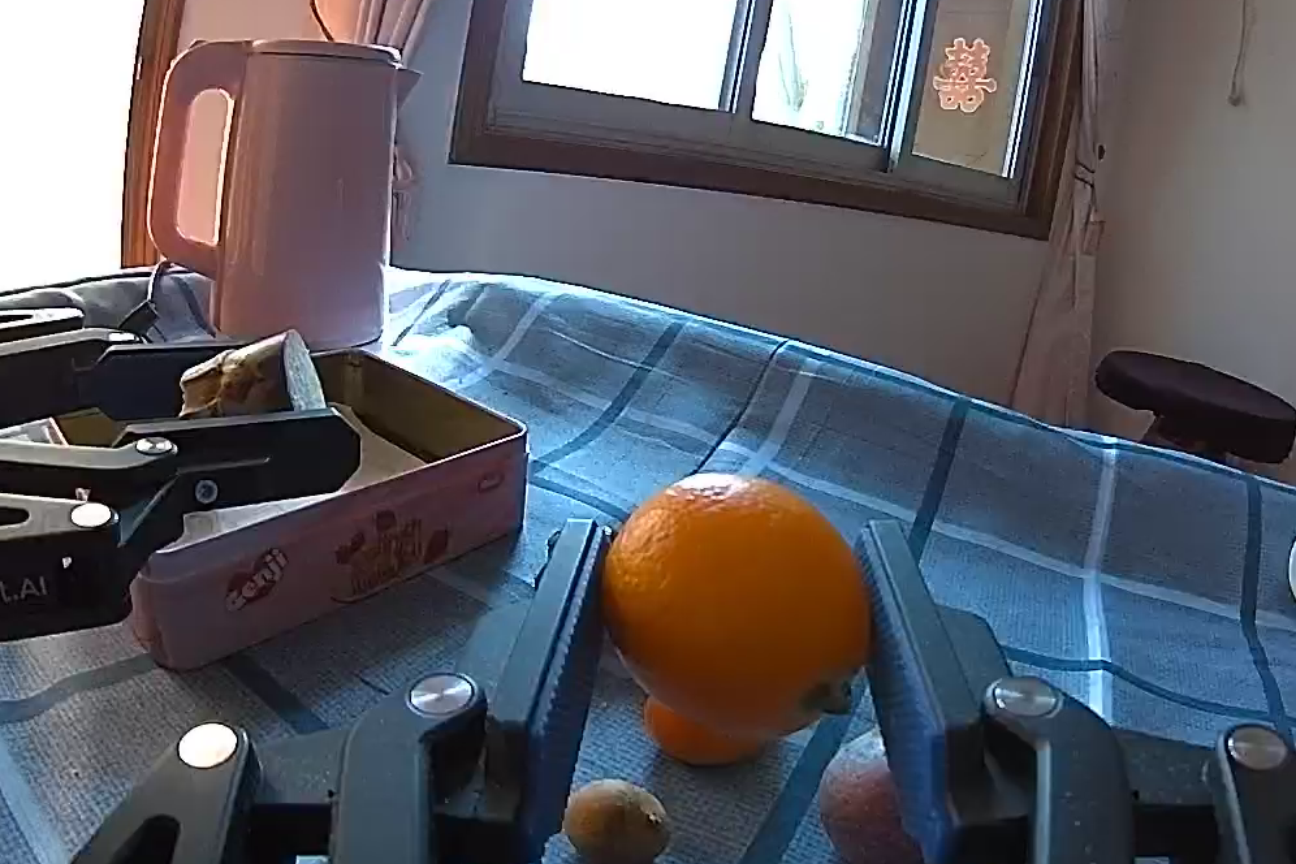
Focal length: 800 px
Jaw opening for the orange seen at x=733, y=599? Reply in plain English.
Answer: Something like 33 mm.
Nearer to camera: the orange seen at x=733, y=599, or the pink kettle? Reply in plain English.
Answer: The orange sits closer.
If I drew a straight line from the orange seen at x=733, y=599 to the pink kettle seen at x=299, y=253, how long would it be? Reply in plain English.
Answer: About 507 mm.
